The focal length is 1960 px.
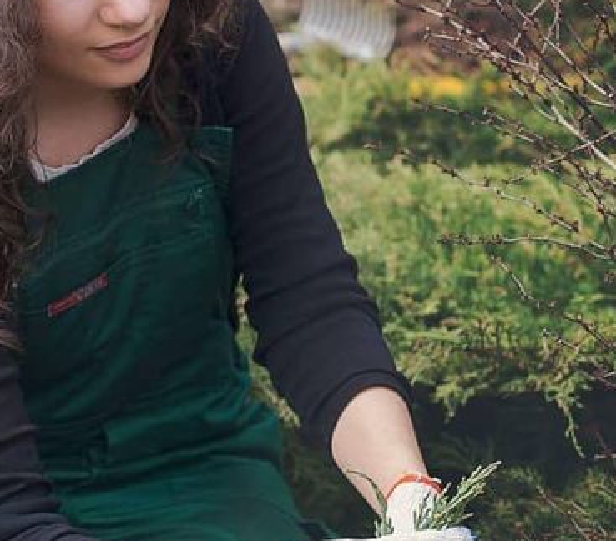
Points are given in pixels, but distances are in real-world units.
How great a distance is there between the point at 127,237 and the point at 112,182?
74mm

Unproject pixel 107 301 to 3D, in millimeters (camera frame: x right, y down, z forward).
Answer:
(-258, 40, 2526)

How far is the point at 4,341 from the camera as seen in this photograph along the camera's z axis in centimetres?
237

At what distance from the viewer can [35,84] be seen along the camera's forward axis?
7.93 feet

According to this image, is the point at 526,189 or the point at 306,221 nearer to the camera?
the point at 306,221

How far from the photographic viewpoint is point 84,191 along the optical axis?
8.11ft

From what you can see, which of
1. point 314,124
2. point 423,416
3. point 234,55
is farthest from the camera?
point 314,124

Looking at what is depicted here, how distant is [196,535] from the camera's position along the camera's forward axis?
8.34 ft

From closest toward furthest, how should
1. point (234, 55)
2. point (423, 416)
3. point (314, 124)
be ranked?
point (234, 55), point (423, 416), point (314, 124)

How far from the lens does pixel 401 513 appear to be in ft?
7.29

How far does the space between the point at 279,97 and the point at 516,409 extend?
73cm

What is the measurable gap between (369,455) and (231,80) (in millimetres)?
532

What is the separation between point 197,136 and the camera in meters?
2.53

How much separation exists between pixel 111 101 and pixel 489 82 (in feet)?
4.72

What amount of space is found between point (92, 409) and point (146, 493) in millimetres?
136

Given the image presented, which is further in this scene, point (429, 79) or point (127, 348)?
point (429, 79)

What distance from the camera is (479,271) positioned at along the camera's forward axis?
3.04 meters

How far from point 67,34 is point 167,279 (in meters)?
0.41

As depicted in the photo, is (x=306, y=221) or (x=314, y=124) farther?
(x=314, y=124)

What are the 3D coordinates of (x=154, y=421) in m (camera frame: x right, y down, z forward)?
(-0.21, 0.20, 2.63)

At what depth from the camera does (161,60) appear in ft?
8.12

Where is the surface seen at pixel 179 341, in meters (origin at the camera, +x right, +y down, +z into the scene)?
(-0.17, 0.09, 2.63)

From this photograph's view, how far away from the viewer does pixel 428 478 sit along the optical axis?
7.55 ft
